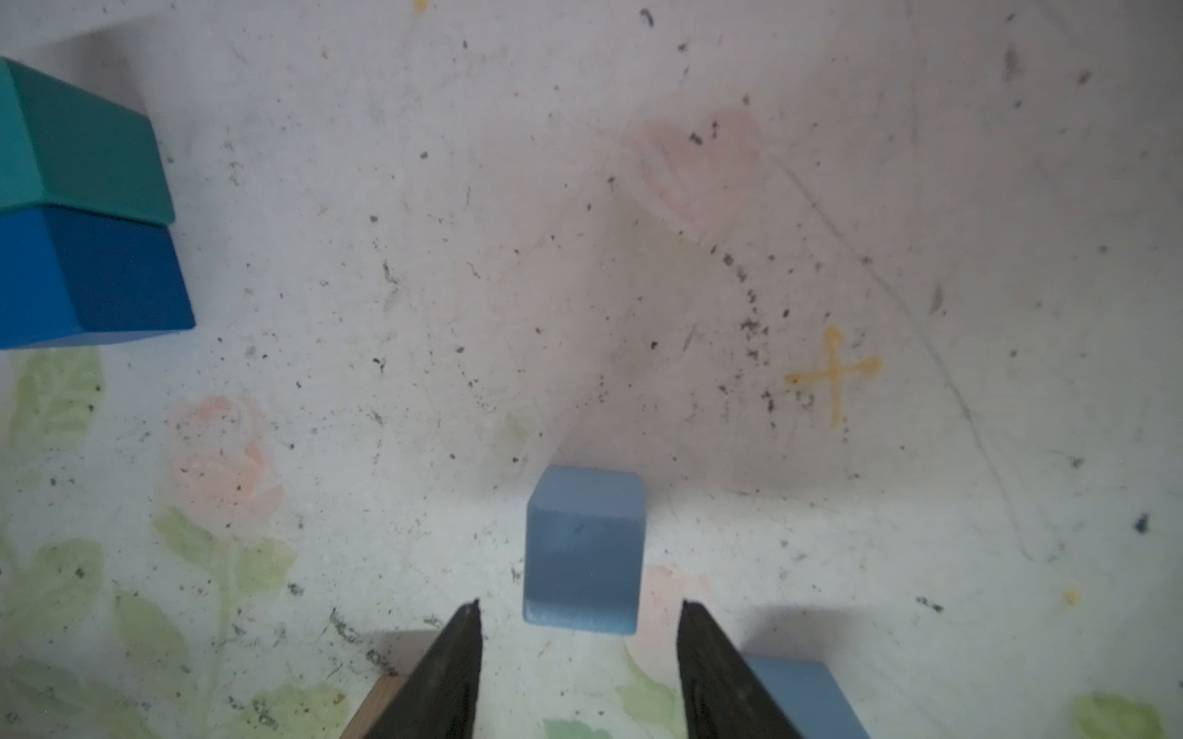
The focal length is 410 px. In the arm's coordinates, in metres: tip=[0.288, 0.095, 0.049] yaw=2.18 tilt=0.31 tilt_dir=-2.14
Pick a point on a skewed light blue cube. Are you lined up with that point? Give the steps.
Skewed light blue cube: pixel (585, 514)
Spot straight below the gripper: (581, 592)
Gap right in the picture ≈ 0.000 m
Gap up in the picture ≈ 0.019 m
Picture right, in the arm's axes = (cos(yaw), sin(yaw)) = (cos(2.18), sin(2.18)) = (-0.572, 0.820)
Picture up, in the arm's axes = (-sin(yaw), cos(yaw)) = (-0.820, -0.572)
Move = gap right × picture right + gap up × picture up = 0.000 × (-0.572, 0.820) + 0.019 × (-0.820, -0.572) = (-0.016, -0.011) m
Goal = tip + move = (0.288, 0.095) + (-0.016, -0.011) = (0.272, 0.084) m
Distance to move = √((-0.016)² + (-0.011)²) = 0.019 m
Lined up (within 0.02 m)? 0.019 < 0.02, so yes
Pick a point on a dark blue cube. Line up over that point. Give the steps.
Dark blue cube: pixel (92, 286)
Spot straight below the gripper: (581, 592)
Gap right in the picture ≈ -0.126 m
Gap up in the picture ≈ 0.072 m
Picture right, in the arm's axes = (cos(yaw), sin(yaw)) = (cos(2.18), sin(2.18)) = (-0.572, 0.820)
Picture up, in the arm's axes = (-sin(yaw), cos(yaw)) = (-0.820, -0.572)
Move = gap right × picture right + gap up × picture up = -0.126 × (-0.572, 0.820) + 0.072 × (-0.820, -0.572) = (0.013, -0.145) m
Goal = tip + move = (0.288, 0.095) + (0.013, -0.145) = (0.301, -0.050) m
Distance to move = √(0.013² + (-0.145)²) = 0.146 m
Lined up to begin with (within 0.02 m)? 0.146 ≥ 0.02, so no
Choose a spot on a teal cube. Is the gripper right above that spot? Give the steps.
Teal cube: pixel (88, 155)
Spot straight below the gripper: (581, 592)
Gap right in the picture ≈ -0.130 m
Gap up in the picture ≈ 0.104 m
Picture right, in the arm's axes = (cos(yaw), sin(yaw)) = (cos(2.18), sin(2.18)) = (-0.572, 0.820)
Picture up, in the arm's axes = (-sin(yaw), cos(yaw)) = (-0.820, -0.572)
Move = gap right × picture right + gap up × picture up = -0.130 × (-0.572, 0.820) + 0.104 × (-0.820, -0.572) = (-0.011, -0.166) m
Goal = tip + move = (0.288, 0.095) + (-0.011, -0.166) = (0.277, -0.071) m
Distance to move = √((-0.011)² + (-0.166)²) = 0.166 m
Lined up (within 0.02 m)? 0.166 ≥ 0.02, so no
